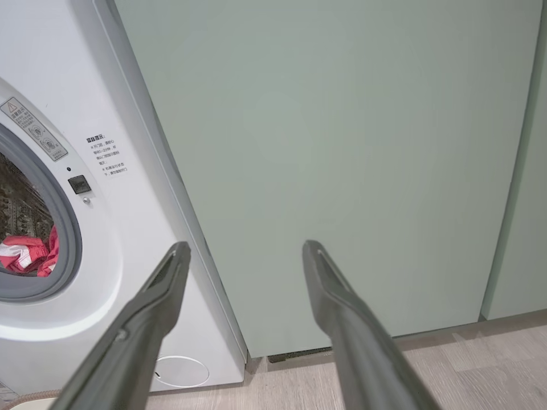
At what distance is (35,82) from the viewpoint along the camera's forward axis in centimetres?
28.4

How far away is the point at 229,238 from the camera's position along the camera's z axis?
1.331 ft

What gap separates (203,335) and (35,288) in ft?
1.00

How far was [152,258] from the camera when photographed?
0.39 meters

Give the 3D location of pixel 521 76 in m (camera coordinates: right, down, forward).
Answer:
(0.283, -0.147, 0.346)

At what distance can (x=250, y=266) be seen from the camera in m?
0.43

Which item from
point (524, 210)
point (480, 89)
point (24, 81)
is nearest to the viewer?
point (24, 81)

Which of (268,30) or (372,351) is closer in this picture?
(372,351)

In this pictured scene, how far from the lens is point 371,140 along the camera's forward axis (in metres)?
0.36

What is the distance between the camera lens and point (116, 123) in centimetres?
31.0

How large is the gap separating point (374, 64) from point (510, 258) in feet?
1.27

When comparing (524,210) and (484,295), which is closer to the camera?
(524,210)

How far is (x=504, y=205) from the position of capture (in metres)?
0.42

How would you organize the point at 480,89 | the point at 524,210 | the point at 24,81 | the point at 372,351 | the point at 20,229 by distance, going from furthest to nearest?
the point at 20,229
the point at 524,210
the point at 480,89
the point at 24,81
the point at 372,351

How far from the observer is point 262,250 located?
419 millimetres

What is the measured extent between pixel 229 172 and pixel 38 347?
52.3 centimetres

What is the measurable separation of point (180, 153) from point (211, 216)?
95 mm

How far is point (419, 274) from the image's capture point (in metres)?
0.47

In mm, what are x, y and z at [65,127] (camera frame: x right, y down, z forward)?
(-241, -91, 306)

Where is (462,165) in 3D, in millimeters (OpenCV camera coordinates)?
(245, -50, 389)

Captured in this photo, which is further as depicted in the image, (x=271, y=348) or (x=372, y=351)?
(x=271, y=348)

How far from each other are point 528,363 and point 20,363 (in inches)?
39.99

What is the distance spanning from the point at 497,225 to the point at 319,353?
0.42 m
